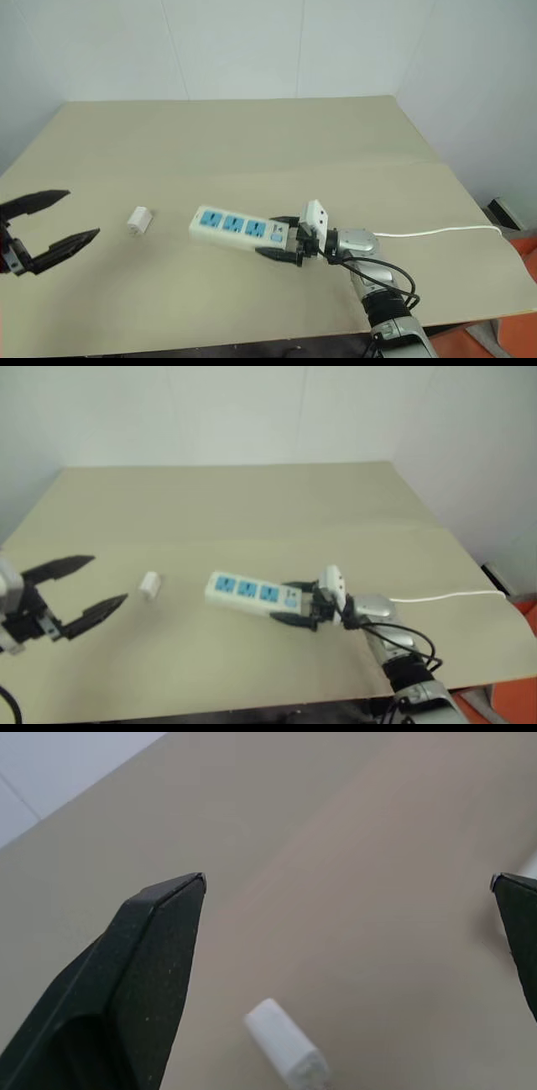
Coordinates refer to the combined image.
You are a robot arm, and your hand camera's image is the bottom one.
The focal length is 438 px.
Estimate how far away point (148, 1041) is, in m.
0.068
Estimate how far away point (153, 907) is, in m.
0.075
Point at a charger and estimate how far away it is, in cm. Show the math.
Pixel: (284, 1048)
Edges: (274, 1066), (309, 1040)
Size in the image = √((309 - 274)² + (1066 - 1040)²) = 44 px
Real size ≈ 2.4 cm
Distance from the camera = focal length × real size / size in the image = 438 × 2.4 / 44 = 23.9 cm
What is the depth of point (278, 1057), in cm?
22.8
